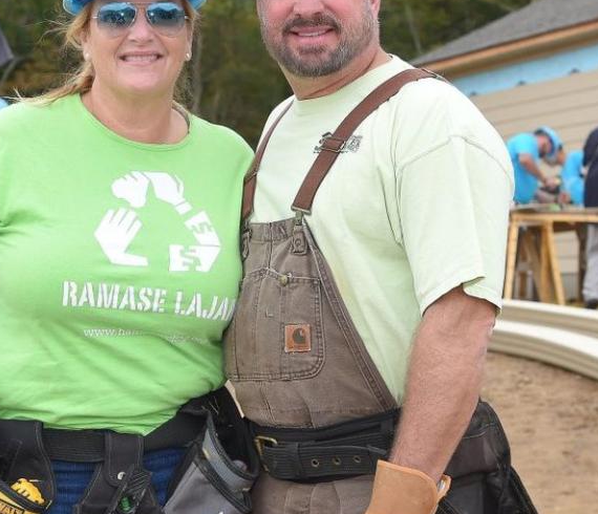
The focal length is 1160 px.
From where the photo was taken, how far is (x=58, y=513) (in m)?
2.43

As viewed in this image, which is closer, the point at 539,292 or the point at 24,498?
the point at 24,498

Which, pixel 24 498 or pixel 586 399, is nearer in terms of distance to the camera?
pixel 24 498

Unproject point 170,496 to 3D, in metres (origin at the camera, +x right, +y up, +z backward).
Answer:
(-0.28, -0.52, -2.51)

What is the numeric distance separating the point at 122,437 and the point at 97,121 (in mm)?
703

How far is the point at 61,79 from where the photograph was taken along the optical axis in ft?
9.36

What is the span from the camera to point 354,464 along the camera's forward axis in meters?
2.47

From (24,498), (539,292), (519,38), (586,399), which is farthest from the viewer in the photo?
(519,38)

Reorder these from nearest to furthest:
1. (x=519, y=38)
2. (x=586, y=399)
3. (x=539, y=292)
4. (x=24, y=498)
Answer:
(x=24, y=498) < (x=586, y=399) < (x=539, y=292) < (x=519, y=38)

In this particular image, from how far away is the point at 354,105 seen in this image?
2.57 metres

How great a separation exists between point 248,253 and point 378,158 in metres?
0.39

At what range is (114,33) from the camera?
2530mm

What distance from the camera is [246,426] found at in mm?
2672

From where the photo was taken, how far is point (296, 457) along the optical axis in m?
2.52

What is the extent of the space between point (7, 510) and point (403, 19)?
3313 cm

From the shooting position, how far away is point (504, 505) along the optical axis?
2.59m

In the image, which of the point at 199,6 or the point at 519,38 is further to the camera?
the point at 519,38

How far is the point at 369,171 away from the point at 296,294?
0.99ft

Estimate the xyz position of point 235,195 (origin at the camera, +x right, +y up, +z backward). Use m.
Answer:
(-0.15, 0.14, -2.67)

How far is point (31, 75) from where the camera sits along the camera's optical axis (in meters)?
28.7

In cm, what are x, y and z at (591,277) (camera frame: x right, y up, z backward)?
(283, -20, -1152)

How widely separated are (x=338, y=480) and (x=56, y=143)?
3.12 feet

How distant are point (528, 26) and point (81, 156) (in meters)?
16.7
